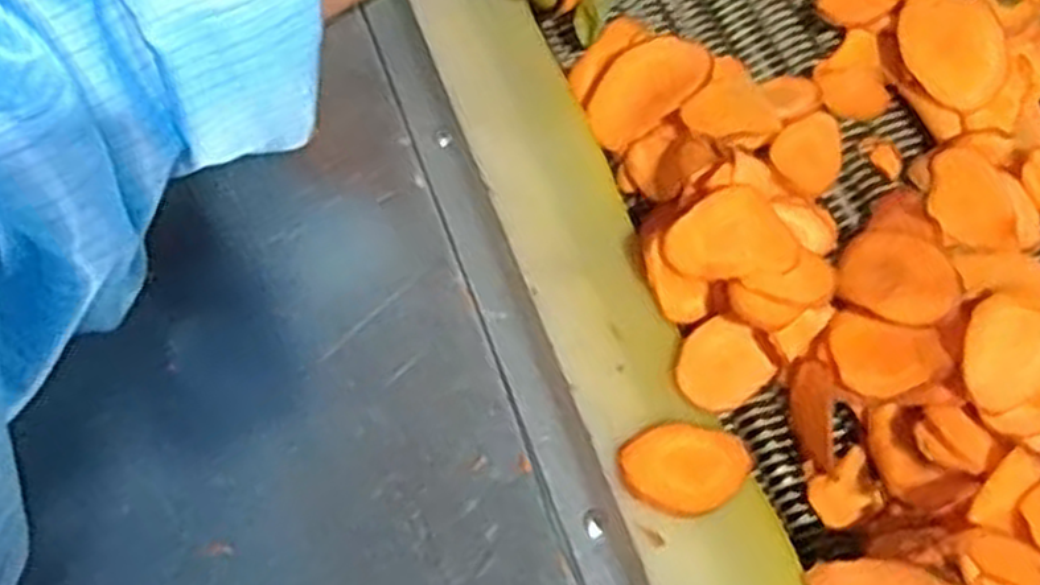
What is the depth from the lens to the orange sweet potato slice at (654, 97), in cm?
46.8
